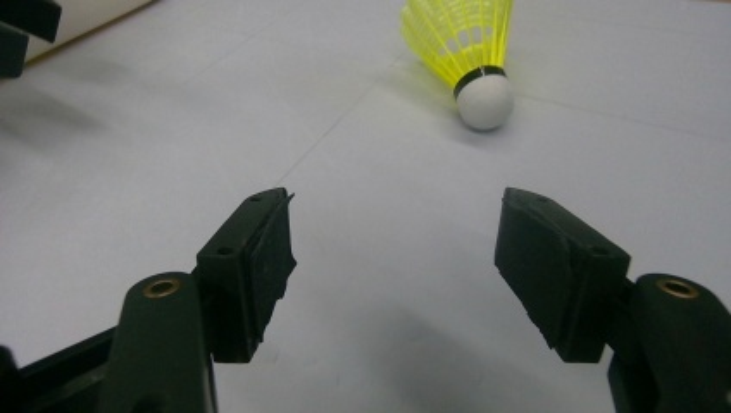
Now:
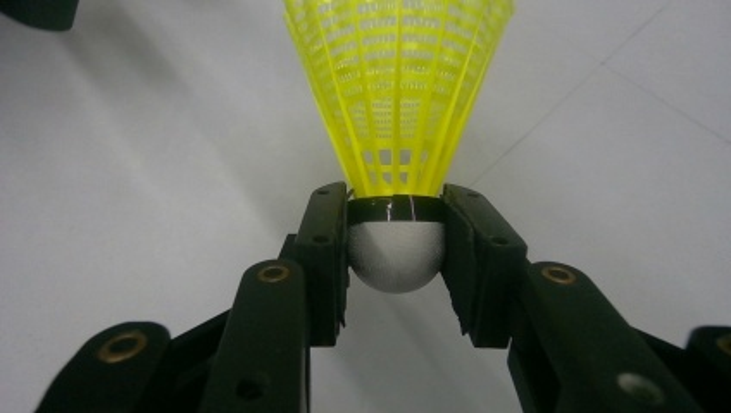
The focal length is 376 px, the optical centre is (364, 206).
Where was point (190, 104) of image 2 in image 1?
[66, 164]
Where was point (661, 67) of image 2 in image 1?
hidden
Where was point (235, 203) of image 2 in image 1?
[104, 220]
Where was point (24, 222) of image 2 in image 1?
out of view
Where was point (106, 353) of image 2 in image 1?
on the gripper
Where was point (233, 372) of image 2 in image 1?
on the gripper
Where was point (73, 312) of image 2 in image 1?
out of view
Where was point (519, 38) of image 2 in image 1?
[334, 63]
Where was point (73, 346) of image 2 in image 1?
out of view
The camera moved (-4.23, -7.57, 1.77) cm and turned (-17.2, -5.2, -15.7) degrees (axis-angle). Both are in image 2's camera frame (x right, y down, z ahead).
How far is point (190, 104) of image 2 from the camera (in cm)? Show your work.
Same point in image 1: (66, 164)
Lens distortion: small
Corrected for the turn = (66, 164) rotated by (17.2, 5.2, 15.7) degrees = (127, -32)
Parallax in y = -32 - 104 = -136 px
Pixels from centre = -32 - 206 = -238 px
Depth = (focal length × move down - pixels from centre × move ahead) / parallax = (376 × (-7.57) - (-238) × 1.77) / (-136) = (-2846.32 - (-421.26)) / (-136) = -2425.06 / (-136) = 17.8 cm
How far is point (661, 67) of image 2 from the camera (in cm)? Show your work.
Same point in image 1: hidden, so can't triangulate
Depth ≈ 17.8 cm
